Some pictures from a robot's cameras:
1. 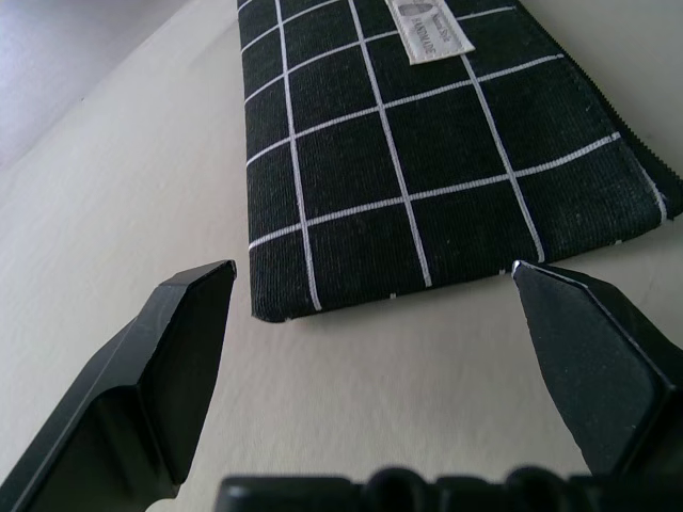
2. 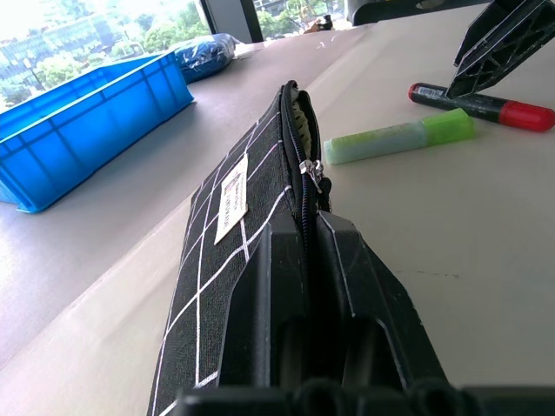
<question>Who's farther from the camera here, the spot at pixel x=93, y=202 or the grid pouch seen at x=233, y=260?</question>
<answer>the spot at pixel x=93, y=202</answer>
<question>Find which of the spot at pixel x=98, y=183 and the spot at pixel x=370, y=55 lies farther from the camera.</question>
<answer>the spot at pixel x=370, y=55</answer>
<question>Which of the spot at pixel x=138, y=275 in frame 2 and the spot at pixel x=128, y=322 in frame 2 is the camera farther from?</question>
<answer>the spot at pixel x=138, y=275 in frame 2</answer>
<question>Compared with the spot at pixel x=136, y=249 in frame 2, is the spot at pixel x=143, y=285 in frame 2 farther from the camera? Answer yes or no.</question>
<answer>no</answer>
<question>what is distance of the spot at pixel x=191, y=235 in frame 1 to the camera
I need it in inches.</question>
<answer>6.8 inches</answer>
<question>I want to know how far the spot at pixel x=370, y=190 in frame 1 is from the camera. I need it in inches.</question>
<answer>5.7 inches</answer>
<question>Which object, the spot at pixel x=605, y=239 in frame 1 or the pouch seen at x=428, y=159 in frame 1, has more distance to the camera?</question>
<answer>the pouch seen at x=428, y=159 in frame 1</answer>
